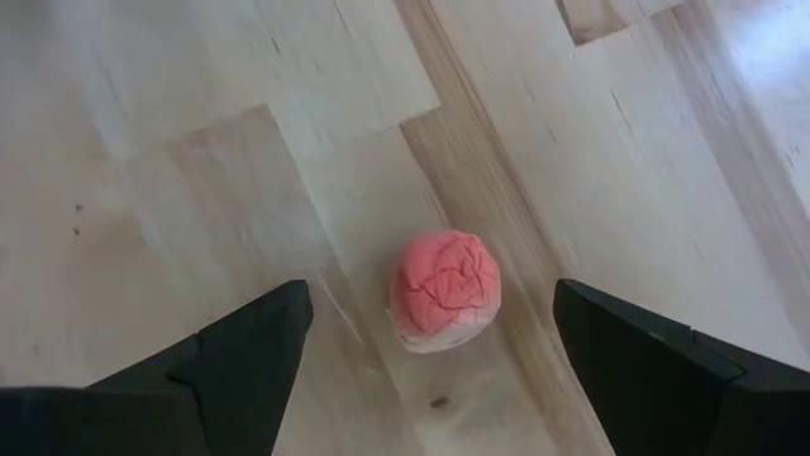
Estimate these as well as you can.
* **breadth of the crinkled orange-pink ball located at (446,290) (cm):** 3
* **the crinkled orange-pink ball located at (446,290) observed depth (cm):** 10
